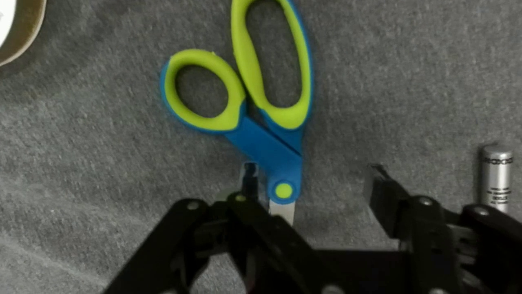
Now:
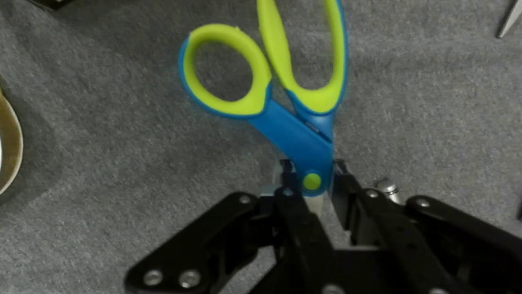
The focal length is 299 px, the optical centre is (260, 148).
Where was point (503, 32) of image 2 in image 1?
out of view
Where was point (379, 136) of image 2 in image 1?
[505, 84]
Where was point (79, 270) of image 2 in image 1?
[96, 171]
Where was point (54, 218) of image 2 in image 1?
[74, 103]
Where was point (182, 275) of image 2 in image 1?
on the gripper
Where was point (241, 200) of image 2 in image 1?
on the gripper
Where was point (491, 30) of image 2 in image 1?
out of view
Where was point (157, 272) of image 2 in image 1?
on the gripper
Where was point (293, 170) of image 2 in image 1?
on the gripper
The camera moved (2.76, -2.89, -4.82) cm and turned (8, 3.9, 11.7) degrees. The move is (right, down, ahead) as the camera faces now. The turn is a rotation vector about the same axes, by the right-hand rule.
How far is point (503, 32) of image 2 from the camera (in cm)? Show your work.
In image 1: out of view, so can't triangulate
Depth ≈ 23.5 cm
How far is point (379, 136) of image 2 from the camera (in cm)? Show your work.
In image 1: (505, 84)
Lens distortion: small
Without the rotation = (505, 84) rotated by (-8, -3.9, -11.7) degrees = (454, 86)
Parallax in x = 454 − 379 = 75 px
Pixels from centre = 454 − 260 = 194 px
Depth = (focal length × move right − pixels from centre × move ahead) / parallax = (299 × 2.76 − 194 × (-4.82)) / 75 = (825.24 − (-935.08)) / 75 = 1760.32 / 75 = 23.5 cm
